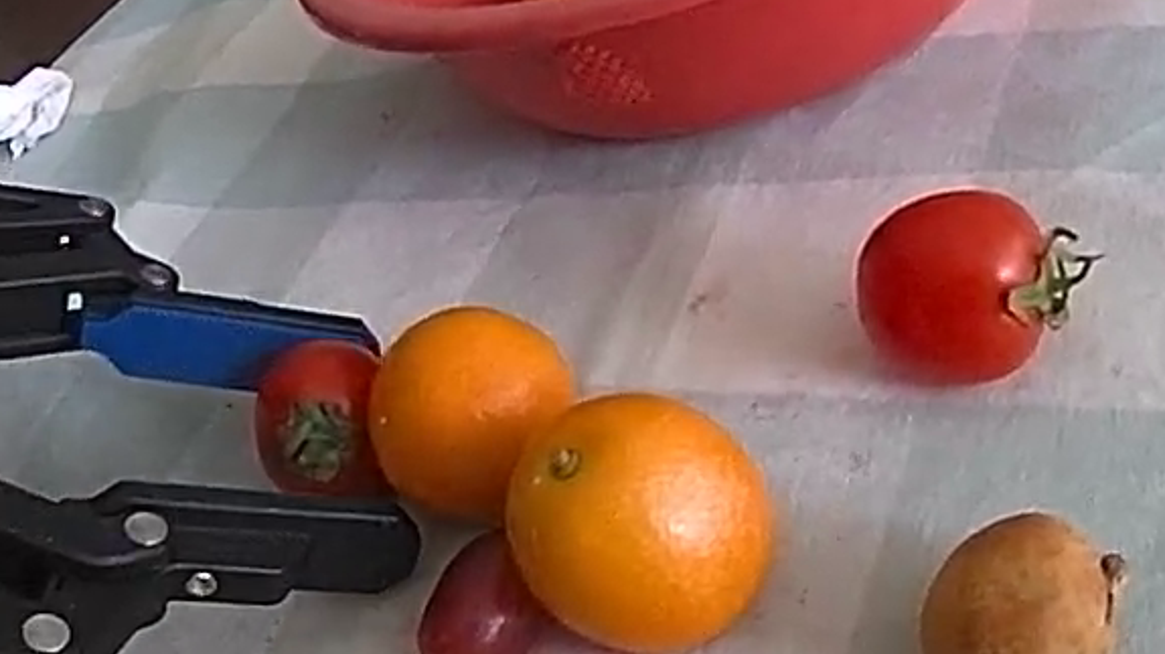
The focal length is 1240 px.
To centre the small round brownish-yellow fruit at 1018,618 in view, should the wrist camera pan right or left?

Right

If the image centre were the origin and the x-axis pointed left, would the small round brownish-yellow fruit at 1018,618's x value be negative or positive?

Negative

If the tomato at 961,280 were pushed directly away from the centre of the photo, which way would it move in the image, left or right?

Right

